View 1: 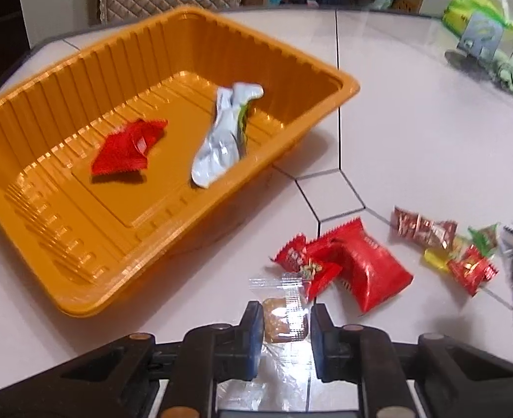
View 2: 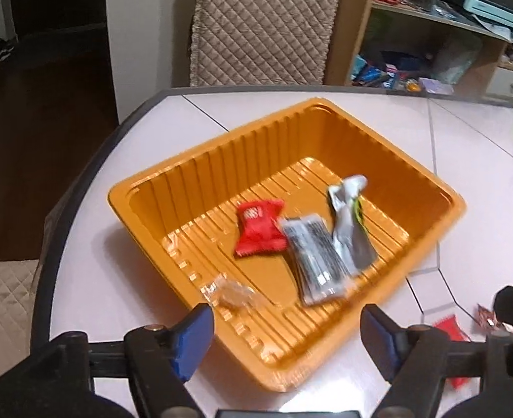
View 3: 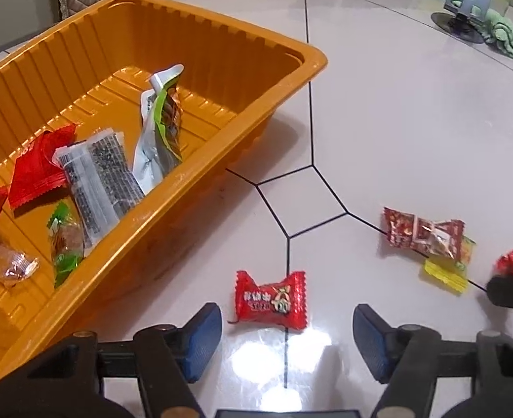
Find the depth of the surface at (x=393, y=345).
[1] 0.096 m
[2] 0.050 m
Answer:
1
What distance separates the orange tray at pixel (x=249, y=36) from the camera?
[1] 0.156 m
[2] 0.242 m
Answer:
2
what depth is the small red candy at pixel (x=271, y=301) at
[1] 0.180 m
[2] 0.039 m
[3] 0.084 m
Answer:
1
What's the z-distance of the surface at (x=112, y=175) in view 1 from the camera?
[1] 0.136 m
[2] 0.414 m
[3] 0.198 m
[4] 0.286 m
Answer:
4
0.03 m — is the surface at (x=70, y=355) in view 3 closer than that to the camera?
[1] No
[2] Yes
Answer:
1
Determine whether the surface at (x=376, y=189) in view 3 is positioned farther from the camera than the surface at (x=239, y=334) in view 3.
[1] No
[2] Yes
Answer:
2
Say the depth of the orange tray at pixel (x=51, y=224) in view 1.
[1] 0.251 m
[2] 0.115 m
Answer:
1
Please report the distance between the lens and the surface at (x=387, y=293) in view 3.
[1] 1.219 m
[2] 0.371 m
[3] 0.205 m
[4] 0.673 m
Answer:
3
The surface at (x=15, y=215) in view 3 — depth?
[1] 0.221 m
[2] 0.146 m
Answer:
1
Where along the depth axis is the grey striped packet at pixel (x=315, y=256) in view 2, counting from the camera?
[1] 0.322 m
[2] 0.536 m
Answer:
1
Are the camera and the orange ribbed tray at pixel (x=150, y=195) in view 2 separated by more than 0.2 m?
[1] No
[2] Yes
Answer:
2
